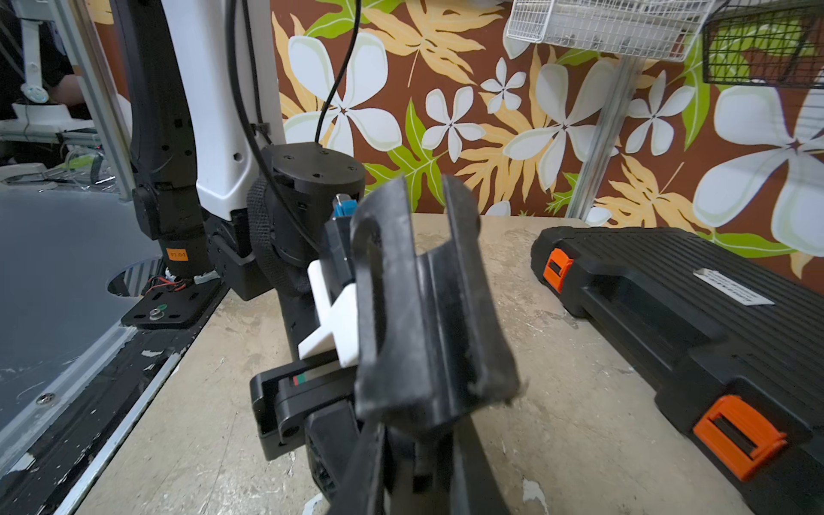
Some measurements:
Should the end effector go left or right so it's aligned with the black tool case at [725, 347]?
Right for the black tool case at [725, 347].
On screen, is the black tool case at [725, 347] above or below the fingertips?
The black tool case at [725, 347] appears above the fingertips in the photo.
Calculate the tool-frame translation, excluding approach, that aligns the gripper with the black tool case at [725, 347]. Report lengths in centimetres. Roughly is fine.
Move 27 cm to the right and 9 cm down.
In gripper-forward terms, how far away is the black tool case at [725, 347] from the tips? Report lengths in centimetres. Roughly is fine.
It's 13 cm.
